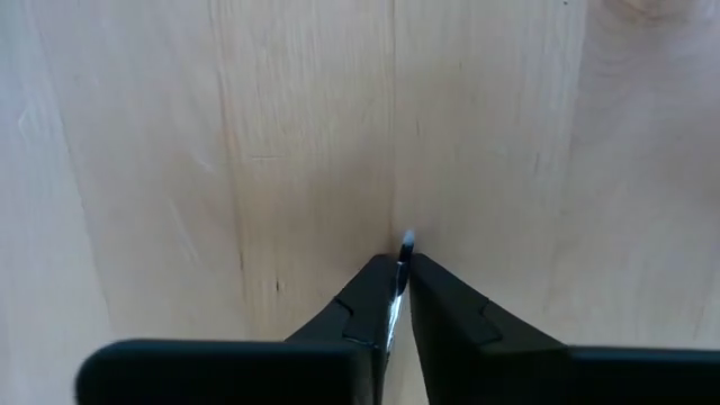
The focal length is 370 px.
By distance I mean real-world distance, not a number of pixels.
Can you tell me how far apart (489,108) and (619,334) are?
0.079m

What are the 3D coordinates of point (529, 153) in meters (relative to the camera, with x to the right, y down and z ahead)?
(0.043, -0.014, 0.095)

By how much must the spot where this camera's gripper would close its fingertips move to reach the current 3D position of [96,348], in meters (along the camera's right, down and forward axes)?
(-0.098, 0.028, 0.009)

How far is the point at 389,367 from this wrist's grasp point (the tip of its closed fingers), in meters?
0.032

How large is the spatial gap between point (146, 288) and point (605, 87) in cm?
14.0

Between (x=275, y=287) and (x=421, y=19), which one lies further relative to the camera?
(x=275, y=287)

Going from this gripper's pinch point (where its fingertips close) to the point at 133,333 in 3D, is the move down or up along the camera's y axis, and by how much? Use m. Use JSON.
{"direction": "down", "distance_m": 0.022}

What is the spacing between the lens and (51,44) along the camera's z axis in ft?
0.306

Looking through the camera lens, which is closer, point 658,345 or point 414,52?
point 414,52

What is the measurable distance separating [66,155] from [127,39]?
38mm

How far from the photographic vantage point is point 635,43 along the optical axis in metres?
0.086

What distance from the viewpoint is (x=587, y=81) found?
0.089m

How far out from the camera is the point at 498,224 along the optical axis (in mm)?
100

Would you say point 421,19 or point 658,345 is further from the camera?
point 658,345

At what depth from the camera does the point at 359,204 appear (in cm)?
10.1

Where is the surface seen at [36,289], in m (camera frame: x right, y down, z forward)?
(-0.103, 0.026, 0.114)

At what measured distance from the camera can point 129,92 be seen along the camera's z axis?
0.314 feet

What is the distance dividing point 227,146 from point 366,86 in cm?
4.1

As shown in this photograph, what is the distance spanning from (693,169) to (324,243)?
100 mm

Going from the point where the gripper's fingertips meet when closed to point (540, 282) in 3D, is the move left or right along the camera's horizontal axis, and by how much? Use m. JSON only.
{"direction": "right", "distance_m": 0.041}

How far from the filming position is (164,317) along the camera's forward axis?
4.50 inches

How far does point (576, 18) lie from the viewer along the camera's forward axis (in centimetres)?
8.5

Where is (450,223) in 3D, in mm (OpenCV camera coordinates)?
(24, 5, 101)

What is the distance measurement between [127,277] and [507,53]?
12.5cm

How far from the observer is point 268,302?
0.111 m
